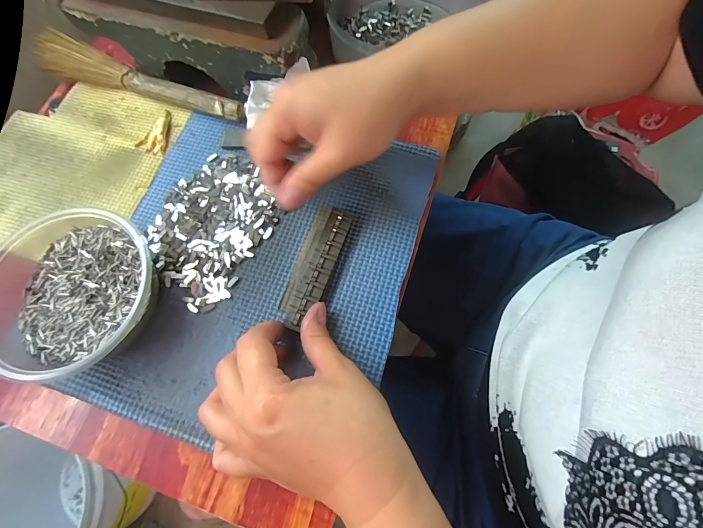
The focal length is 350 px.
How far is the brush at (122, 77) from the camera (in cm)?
33.2
